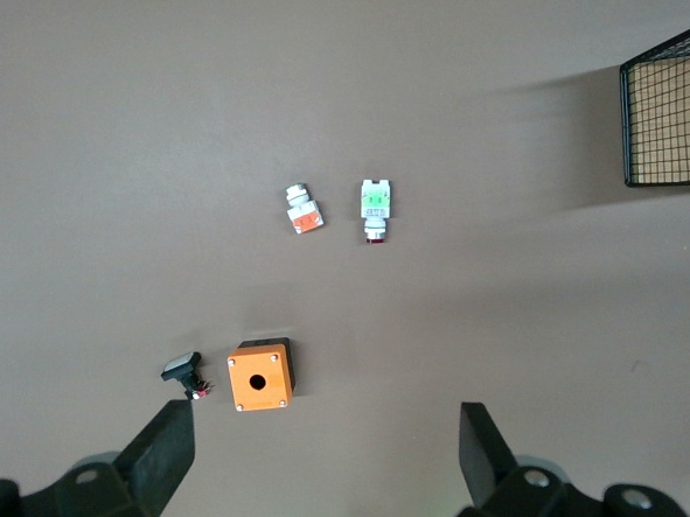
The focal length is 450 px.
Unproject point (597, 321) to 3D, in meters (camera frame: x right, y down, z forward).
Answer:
(0.351, 0.088, 0.618)

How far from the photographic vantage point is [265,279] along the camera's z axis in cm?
63.9

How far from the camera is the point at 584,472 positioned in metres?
0.652

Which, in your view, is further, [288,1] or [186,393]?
[186,393]

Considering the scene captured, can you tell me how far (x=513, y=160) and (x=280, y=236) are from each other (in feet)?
1.079

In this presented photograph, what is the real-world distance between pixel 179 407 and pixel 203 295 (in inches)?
20.67

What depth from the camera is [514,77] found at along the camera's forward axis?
578mm

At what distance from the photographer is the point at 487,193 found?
60.2 centimetres

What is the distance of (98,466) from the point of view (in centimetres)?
11.2

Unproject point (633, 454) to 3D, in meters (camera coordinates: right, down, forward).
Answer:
(0.420, 0.285, 0.644)

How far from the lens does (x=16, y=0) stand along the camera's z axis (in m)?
0.603

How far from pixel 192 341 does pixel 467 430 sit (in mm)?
587

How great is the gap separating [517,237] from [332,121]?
295 mm

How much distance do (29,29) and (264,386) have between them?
56.9 centimetres

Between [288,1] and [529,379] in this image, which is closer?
[288,1]

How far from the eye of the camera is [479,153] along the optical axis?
23.43 inches

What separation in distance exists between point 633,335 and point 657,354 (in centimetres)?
4.5

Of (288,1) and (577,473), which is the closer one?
(288,1)

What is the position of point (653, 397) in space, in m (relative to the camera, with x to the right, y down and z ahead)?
(0.439, 0.198, 0.629)

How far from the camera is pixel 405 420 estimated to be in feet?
2.157

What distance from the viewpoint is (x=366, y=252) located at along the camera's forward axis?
24.58 inches
